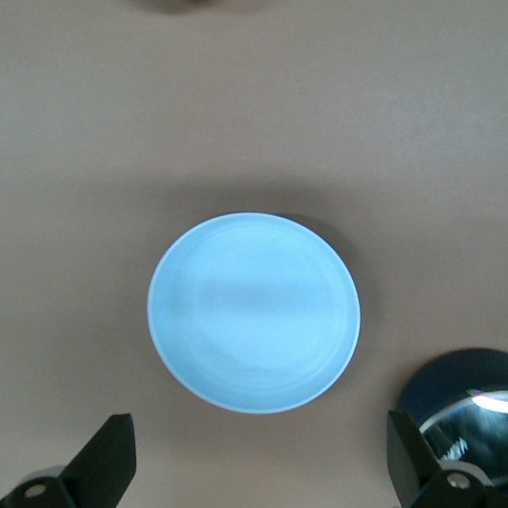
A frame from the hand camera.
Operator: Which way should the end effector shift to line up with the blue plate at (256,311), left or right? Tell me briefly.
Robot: It's left for the blue plate.
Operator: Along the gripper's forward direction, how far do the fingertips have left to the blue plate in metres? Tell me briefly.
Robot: Around 0.254 m to go.
